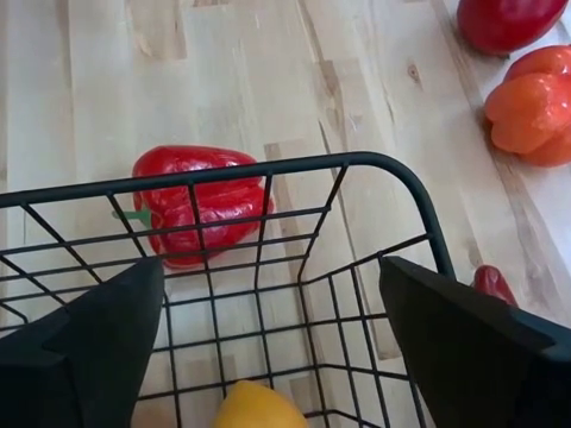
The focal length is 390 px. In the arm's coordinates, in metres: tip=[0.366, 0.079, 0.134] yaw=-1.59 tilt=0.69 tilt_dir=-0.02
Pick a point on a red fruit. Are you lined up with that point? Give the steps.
Red fruit: at (502, 24)
Going straight down, the gripper lands at: (262, 311)
Gap right in the image ≈ 0.171 m
Gap up in the image ≈ 0.194 m
Image right, in the arm's axes = (cos(yaw), sin(yaw)) = (cos(-1.59), sin(-1.59)) = (-0.019, -1.000)
Image up, in the arm's axes = (-sin(yaw), cos(yaw)) = (1.000, -0.019)
Move = gap right × image right + gap up × image up = 0.171 × (-0.019, -1.000) + 0.194 × (1.000, -0.019) = (0.191, -0.175) m
Goal = tip + move = (0.366, 0.079) + (0.191, -0.175) = (0.557, -0.096) m
Distance to move = √(0.191² + (-0.175)²) = 0.259 m
Lined up (within 0.02 m)? 0.259 ≥ 0.02, so no
